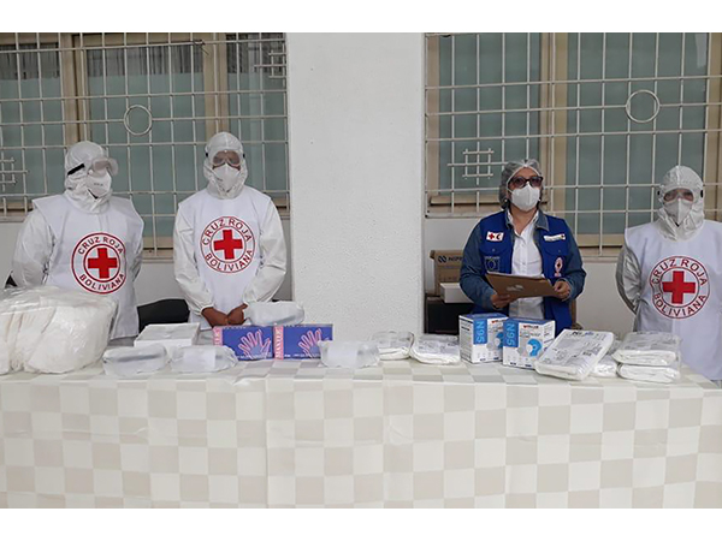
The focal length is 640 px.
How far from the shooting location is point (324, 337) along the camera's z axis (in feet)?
5.28

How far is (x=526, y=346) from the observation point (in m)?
1.51

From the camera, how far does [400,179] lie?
2376 millimetres

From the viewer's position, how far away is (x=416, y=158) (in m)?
2.37

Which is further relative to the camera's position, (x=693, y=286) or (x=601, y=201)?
(x=601, y=201)

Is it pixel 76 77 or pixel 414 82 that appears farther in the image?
pixel 76 77

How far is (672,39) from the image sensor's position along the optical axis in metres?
3.48

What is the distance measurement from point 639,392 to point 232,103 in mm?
2954

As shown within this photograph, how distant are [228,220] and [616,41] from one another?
2.45 meters

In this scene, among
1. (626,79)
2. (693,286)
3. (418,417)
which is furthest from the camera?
(626,79)

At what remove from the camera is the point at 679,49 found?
137 inches

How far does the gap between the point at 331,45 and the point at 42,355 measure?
147 cm

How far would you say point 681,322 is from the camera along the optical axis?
2169 mm

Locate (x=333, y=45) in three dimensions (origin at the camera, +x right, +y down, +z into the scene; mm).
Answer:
(-99, -824, 2329)

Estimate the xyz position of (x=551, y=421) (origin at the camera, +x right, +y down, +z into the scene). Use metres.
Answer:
(0.42, 0.33, 1.40)

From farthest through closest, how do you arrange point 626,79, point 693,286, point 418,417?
point 626,79 → point 693,286 → point 418,417

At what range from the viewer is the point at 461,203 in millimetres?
3654

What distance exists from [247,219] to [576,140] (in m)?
2.04

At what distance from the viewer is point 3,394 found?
1.46 metres

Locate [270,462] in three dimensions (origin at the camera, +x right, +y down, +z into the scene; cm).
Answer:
(-21, 43, 144)

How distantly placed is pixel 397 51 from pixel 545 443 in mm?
1521

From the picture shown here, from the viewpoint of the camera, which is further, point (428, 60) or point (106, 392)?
point (428, 60)

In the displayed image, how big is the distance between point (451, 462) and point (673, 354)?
554 mm
